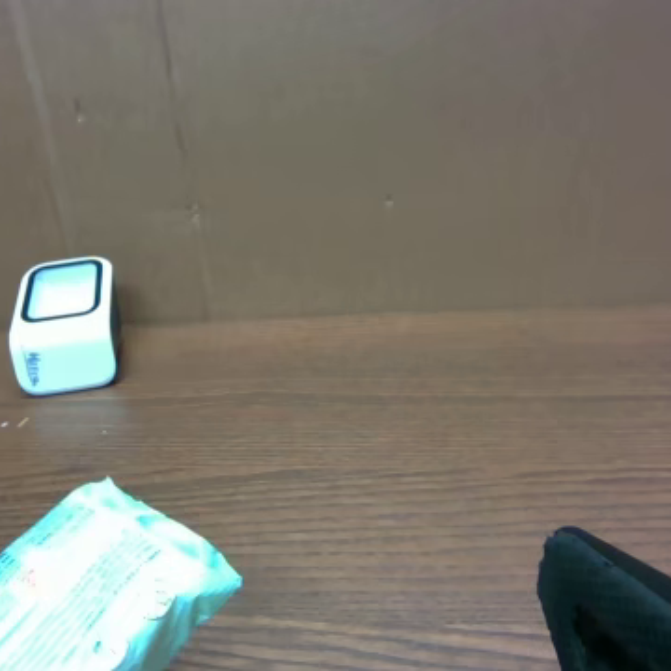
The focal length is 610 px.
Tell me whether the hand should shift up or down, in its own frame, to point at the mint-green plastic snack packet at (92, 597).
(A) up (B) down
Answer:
B
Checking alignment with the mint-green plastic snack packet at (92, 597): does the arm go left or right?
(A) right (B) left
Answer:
B
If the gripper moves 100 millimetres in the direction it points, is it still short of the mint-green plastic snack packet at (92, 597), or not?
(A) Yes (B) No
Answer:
B
